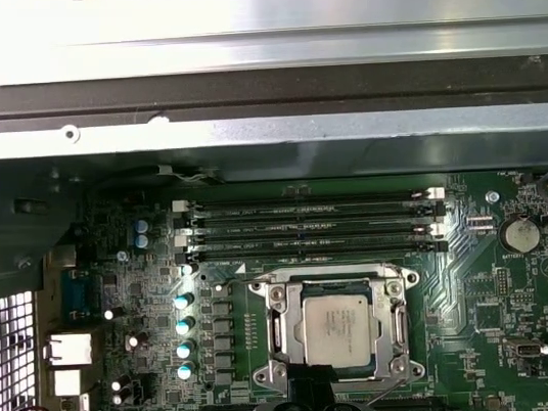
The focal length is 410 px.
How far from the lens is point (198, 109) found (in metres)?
0.10

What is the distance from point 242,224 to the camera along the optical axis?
247 mm

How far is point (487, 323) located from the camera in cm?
24.0

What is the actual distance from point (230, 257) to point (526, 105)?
180 mm

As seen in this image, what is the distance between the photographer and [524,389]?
237 millimetres

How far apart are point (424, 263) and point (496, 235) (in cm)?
4.7

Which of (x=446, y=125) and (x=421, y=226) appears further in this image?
(x=421, y=226)

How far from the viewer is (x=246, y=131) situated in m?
0.10

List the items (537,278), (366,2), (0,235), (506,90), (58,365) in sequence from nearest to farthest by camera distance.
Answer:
(506,90) → (0,235) → (58,365) → (537,278) → (366,2)

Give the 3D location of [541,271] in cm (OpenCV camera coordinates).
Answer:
(16.2, 4.0, 24.0)

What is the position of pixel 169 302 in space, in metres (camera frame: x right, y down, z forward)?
(-0.064, 0.059, 0.247)

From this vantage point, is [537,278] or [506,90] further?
[537,278]

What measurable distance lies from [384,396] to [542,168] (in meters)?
0.16

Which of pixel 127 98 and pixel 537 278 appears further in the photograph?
pixel 537 278

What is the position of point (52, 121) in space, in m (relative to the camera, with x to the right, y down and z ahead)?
(-0.056, -0.021, 0.103)

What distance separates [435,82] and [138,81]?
0.242ft

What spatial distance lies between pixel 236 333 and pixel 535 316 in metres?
0.18

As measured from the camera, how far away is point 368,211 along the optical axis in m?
0.24

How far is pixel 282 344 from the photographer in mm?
236

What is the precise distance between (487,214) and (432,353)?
9.0 cm

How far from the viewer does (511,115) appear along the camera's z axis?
0.325 ft

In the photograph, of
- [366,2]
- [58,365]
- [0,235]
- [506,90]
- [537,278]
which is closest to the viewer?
[506,90]

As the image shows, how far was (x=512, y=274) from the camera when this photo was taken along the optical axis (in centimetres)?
24.1
